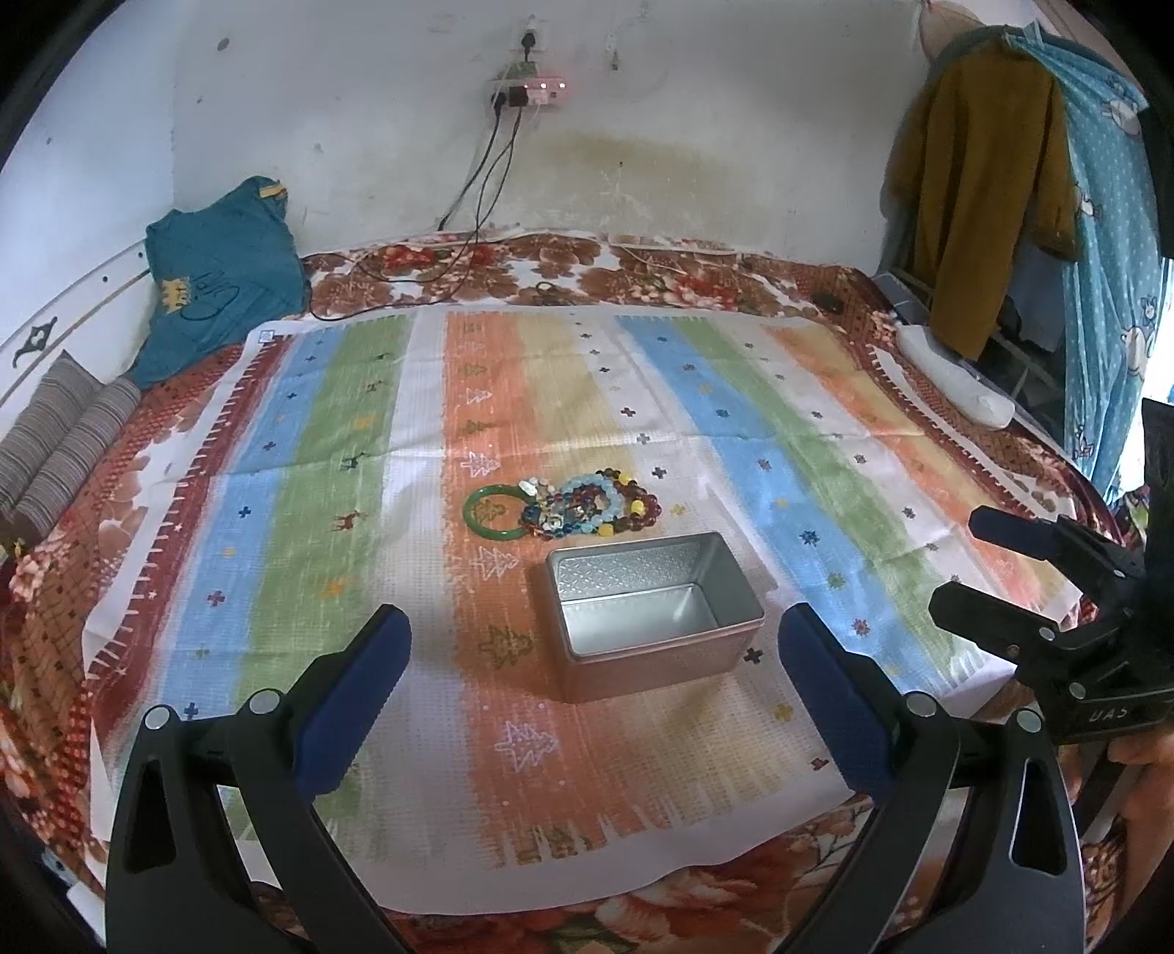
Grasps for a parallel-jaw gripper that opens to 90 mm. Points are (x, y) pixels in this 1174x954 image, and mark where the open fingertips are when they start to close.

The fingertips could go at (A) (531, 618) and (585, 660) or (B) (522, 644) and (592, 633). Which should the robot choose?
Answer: B

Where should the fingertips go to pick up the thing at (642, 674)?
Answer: [[632, 638], [711, 684]]

